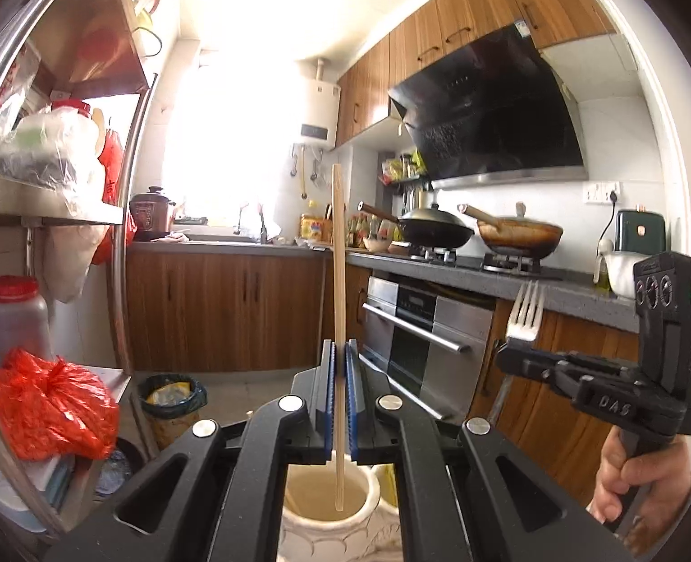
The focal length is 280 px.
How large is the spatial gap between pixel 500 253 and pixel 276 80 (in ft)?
6.868

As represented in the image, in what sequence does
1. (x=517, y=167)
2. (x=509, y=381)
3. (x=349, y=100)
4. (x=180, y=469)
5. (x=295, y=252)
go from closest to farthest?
1. (x=180, y=469)
2. (x=509, y=381)
3. (x=517, y=167)
4. (x=295, y=252)
5. (x=349, y=100)

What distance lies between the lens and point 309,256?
1495 mm

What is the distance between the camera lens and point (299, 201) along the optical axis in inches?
76.93

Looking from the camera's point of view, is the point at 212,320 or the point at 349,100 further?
the point at 349,100

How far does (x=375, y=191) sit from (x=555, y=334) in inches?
65.84

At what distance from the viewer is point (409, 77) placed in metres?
1.075

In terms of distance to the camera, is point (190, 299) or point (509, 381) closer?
point (509, 381)

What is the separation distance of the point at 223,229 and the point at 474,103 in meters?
1.662

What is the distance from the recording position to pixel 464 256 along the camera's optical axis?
4.302 ft

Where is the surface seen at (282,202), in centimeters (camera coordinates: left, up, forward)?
(45.3, 56.3, 191.6)

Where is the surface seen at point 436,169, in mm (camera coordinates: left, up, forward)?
(-491, 597, 1362)

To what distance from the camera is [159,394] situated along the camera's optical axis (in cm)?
81.0

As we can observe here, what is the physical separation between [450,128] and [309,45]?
4.583ft

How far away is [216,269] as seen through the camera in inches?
50.77

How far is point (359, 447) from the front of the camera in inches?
2.57

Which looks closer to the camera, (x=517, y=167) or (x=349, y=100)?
(x=517, y=167)

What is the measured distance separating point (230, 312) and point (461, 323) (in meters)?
1.126

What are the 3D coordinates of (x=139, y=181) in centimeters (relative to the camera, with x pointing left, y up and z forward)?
(131.3, 64.5, 133.8)

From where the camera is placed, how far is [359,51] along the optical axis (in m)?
1.529

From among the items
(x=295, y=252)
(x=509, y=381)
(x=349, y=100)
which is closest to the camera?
(x=509, y=381)

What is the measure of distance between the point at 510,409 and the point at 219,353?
53.37 inches

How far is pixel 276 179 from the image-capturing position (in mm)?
1882
